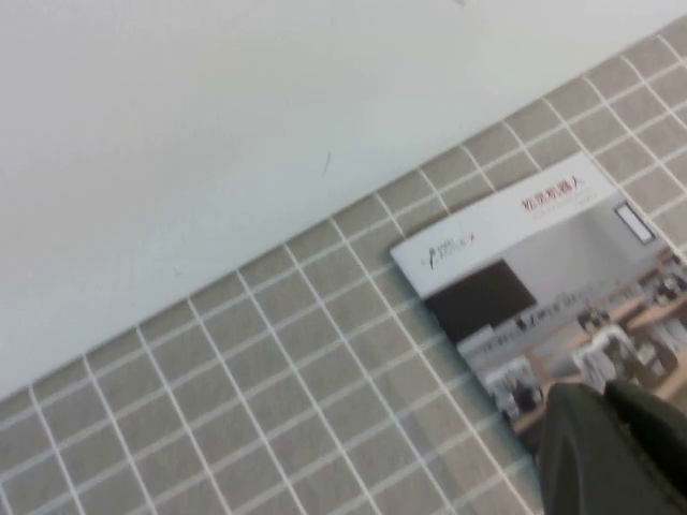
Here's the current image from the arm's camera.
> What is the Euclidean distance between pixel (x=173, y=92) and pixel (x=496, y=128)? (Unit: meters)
approximately 0.381 m
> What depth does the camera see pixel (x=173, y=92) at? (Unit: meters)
approximately 0.401 m
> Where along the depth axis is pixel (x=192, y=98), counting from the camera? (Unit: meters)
approximately 0.412 m
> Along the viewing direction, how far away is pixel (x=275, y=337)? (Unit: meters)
approximately 0.566 m
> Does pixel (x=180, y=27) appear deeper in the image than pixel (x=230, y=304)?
nope
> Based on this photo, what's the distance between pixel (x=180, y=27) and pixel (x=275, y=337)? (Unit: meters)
approximately 0.282 m
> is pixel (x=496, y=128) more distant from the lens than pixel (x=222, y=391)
yep
